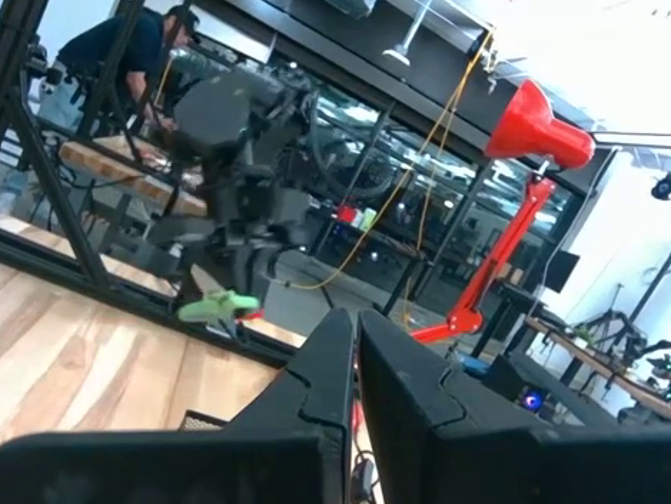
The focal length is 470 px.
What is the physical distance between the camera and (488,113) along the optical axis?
4448mm

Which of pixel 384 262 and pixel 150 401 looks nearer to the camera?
pixel 150 401

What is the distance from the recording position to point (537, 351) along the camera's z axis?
141.74 inches

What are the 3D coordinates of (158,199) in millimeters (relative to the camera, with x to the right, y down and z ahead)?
(-631, -186, 1637)

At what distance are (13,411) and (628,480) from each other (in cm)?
51.8

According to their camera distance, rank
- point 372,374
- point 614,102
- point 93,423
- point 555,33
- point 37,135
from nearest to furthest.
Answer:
point 372,374 → point 93,423 → point 37,135 → point 555,33 → point 614,102

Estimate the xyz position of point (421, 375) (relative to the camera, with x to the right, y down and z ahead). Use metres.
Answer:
(0.013, 0.019, 0.074)

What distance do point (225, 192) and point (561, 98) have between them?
15.146ft

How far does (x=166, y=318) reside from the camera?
711 millimetres

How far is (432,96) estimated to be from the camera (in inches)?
170.77

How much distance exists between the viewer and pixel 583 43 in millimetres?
3516

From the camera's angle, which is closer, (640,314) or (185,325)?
(185,325)

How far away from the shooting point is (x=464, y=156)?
14.685 feet

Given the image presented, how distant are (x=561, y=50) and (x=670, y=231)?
1.81 meters

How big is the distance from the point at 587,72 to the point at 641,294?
1913mm

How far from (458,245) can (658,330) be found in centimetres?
175.2

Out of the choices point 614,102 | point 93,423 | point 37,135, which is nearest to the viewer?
point 93,423

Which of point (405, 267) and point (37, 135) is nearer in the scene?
point (37, 135)

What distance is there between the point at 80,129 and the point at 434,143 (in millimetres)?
3338

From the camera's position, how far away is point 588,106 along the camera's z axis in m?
4.21

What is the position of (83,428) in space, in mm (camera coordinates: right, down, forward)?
(-246, 172, 445)

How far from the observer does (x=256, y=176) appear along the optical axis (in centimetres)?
46.6

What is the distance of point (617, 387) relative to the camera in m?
3.13
